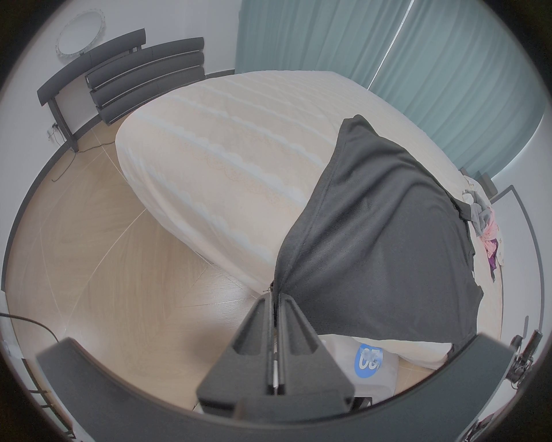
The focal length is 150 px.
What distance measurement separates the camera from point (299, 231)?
0.141 metres

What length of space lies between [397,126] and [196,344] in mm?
1157

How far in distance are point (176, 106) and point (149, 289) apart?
58.0 cm

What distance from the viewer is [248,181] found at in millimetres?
166

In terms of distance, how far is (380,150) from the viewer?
0.225m

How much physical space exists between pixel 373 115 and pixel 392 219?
49.2 cm

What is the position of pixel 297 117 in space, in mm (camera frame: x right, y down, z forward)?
(42, -203, 255)

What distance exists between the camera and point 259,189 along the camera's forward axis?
164mm

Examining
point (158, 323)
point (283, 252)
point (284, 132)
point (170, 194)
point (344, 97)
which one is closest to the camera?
point (283, 252)

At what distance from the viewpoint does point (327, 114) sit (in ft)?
0.974

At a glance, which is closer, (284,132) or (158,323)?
(284,132)

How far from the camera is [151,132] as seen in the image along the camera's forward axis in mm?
176

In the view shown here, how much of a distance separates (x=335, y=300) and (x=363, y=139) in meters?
0.267

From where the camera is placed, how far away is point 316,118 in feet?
0.889

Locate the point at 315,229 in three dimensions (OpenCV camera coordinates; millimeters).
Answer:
(40, 9, 144)

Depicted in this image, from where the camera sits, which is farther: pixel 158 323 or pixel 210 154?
pixel 158 323

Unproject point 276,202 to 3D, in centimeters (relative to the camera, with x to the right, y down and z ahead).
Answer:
(0.1, -2.0, 16.2)

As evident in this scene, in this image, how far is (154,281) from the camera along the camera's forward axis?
431 millimetres

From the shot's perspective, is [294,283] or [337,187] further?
[337,187]

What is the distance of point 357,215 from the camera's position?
16.5 cm

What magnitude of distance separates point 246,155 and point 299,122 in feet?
0.486

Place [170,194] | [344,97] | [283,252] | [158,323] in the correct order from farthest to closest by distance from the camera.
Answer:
[344,97] → [158,323] → [170,194] → [283,252]

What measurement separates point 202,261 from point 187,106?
1.584ft
